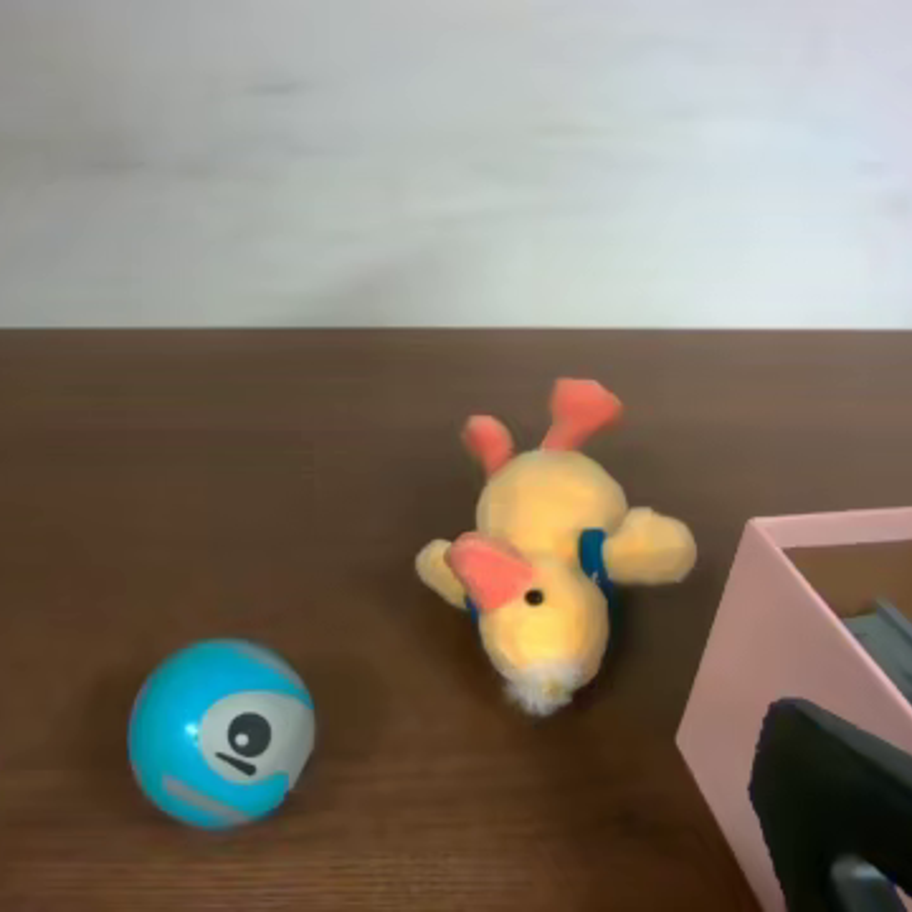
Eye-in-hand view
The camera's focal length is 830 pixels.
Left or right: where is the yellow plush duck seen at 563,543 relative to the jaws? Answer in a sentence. To center on the yellow plush duck seen at 563,543, the arm must translate right.
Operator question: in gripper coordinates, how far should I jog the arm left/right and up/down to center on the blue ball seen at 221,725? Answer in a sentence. To center the blue ball seen at 221,725 on the tool axis, the gripper moves 4.4 cm left and 10.4 cm down.
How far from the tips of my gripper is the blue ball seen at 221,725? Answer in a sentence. From the end effector fingertips to the blue ball seen at 221,725 it is 15.8 cm.
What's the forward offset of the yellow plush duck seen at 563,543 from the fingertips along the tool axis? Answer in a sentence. The along-axis distance from the fingertips to the yellow plush duck seen at 563,543 works out to 20.9 cm.
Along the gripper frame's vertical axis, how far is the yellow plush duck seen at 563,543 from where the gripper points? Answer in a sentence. The gripper's vertical error to the yellow plush duck seen at 563,543, expressed in its own frame, is 10.2 cm down.
